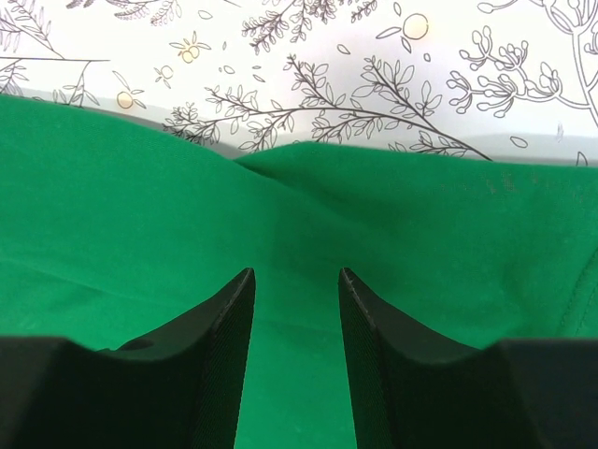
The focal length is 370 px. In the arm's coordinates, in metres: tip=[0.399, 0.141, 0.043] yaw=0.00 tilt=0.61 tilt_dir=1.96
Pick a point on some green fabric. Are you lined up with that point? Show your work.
Green fabric: pixel (127, 222)
Going straight down, the gripper lands at: (310, 252)
Error right in the image: about -0.097 m
Error up in the image: about 0.009 m
Image right, in the arm's axes = (cos(yaw), sin(yaw)) = (cos(0.00), sin(0.00)) = (1.000, 0.000)
Image up, in the arm's axes = (-sin(yaw), cos(yaw)) = (0.000, 1.000)
Move = error right * image right + error up * image up = -0.097 * (1.000, 0.000) + 0.009 * (0.000, 1.000) = (-0.097, 0.009) m
Target = tip + move = (0.399, 0.141) + (-0.097, 0.009) = (0.302, 0.150) m
Length of the move = sqrt((-0.097)^2 + 0.009^2) = 0.097 m
Lined up (within 0.02 m)? 0.097 >= 0.02, so no
